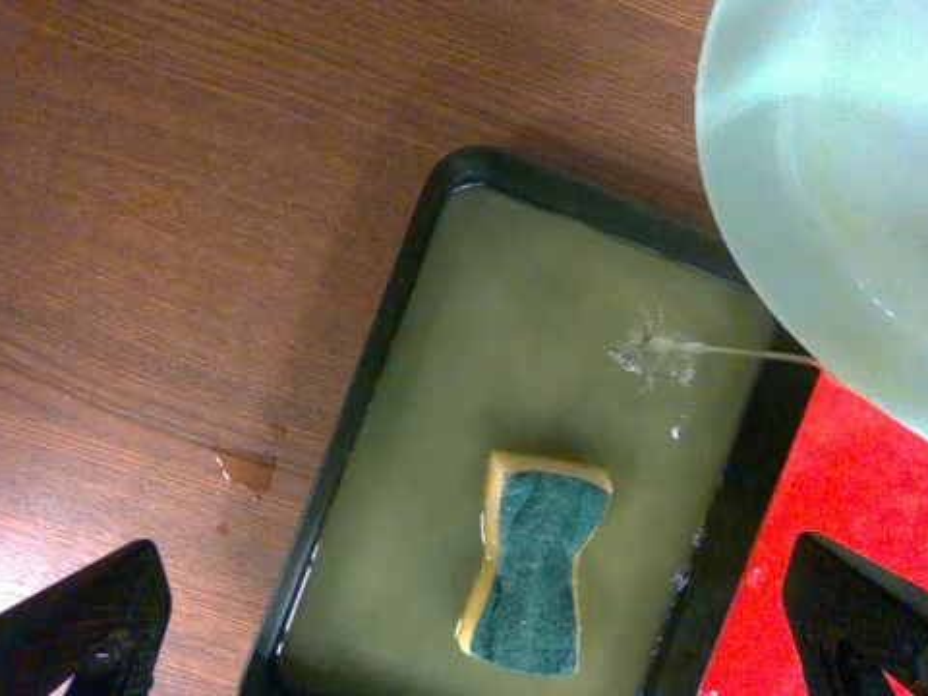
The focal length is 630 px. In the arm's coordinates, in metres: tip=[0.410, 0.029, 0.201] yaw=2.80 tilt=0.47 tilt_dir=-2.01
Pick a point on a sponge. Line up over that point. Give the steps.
Sponge: at (546, 495)
Where the gripper would land: (458, 423)
Error right in the image ≈ 0.039 m
Error up in the image ≈ -0.029 m
Image right, in the arm's axes = (cos(yaw), sin(yaw)) = (cos(2.80), sin(2.80)) = (-0.942, 0.335)
Image up, in the arm's axes = (-sin(yaw), cos(yaw)) = (-0.335, -0.942)
Move = error right * image right + error up * image up = 0.039 * (-0.942, 0.335) + (-0.029) * (-0.335, -0.942) = (-0.027, 0.040) m
Goal = tip + move = (0.410, 0.029) + (-0.027, 0.040) = (0.383, 0.069) m
Distance to move = sqrt((-0.027)^2 + 0.040^2) = 0.048 m
Already lined up (within 0.02 m)? 0.048 >= 0.02, so no
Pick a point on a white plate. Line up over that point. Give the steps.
White plate: at (876, 74)
Where the gripper would land: (458, 423)
Error right in the image ≈ 0.086 m
Error up in the image ≈ 0.094 m
Image right, in the arm's axes = (cos(yaw), sin(yaw)) = (cos(2.80), sin(2.80)) = (-0.942, 0.335)
Image up, in the arm's axes = (-sin(yaw), cos(yaw)) = (-0.335, -0.942)
Move = error right * image right + error up * image up = 0.086 * (-0.942, 0.335) + 0.094 * (-0.335, -0.942) = (-0.113, -0.060) m
Goal = tip + move = (0.410, 0.029) + (-0.113, -0.060) = (0.297, -0.031) m
Distance to move = sqrt((-0.113)^2 + (-0.060)^2) = 0.128 m
Already lined up (within 0.02 m)? 0.128 >= 0.02, so no
